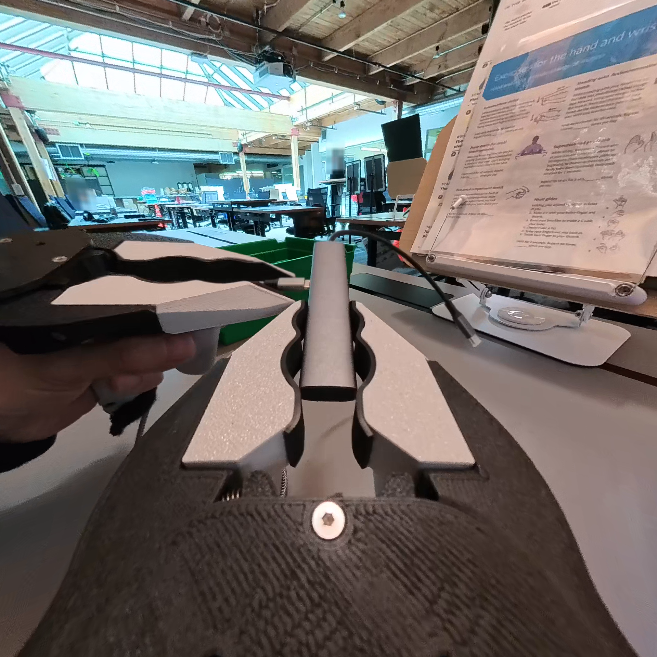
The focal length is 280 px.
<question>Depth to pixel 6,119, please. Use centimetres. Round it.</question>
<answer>463 cm</answer>
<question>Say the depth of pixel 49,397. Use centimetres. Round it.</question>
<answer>15 cm</answer>
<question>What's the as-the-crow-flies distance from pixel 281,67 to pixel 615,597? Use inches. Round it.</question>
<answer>235 in</answer>
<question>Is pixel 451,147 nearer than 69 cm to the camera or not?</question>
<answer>yes</answer>
